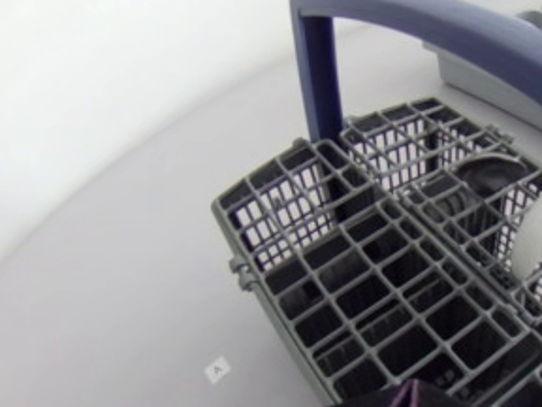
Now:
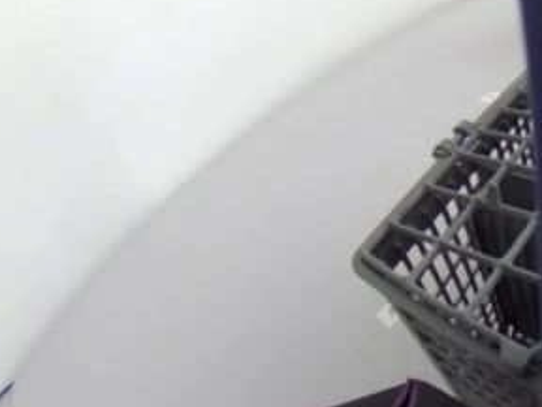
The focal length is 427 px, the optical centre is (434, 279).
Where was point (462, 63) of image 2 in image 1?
hidden
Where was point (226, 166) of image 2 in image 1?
[105, 188]
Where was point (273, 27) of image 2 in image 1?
[164, 49]
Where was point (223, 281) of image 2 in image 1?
[89, 313]
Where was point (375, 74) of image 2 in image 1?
[249, 108]
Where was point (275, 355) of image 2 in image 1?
[127, 392]
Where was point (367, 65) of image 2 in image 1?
[246, 95]
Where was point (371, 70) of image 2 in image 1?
[247, 103]
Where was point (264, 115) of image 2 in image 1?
[145, 135]
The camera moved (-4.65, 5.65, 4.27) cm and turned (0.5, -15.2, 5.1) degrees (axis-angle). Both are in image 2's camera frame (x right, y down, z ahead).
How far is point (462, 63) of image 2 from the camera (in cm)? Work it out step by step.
Match in image 1: hidden, so can't triangulate
Estimated depth ≈ 43.2 cm
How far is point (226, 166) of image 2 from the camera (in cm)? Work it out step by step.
Match in image 1: (105, 188)
Lens distortion: too large to triangulate
Estimated depth ≈ 45.1 cm
